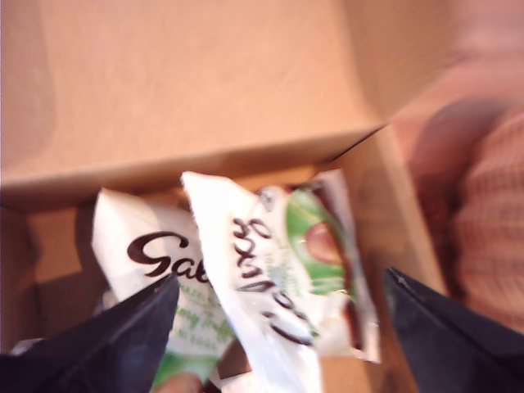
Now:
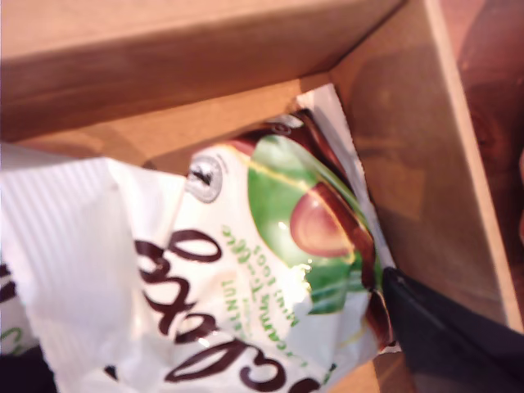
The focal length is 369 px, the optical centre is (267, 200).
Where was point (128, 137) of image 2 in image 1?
hidden
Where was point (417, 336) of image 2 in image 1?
on the gripper
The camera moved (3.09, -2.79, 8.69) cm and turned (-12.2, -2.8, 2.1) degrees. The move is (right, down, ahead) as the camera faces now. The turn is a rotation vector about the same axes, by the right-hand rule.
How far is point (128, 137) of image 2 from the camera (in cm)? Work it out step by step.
Match in image 1: hidden, so can't triangulate
Depth by eye ≈ 14.8 cm
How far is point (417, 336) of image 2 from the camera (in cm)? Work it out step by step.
Match in image 1: it moves with the camera, so can't triangulate
Depth by eye ≈ 10.7 cm
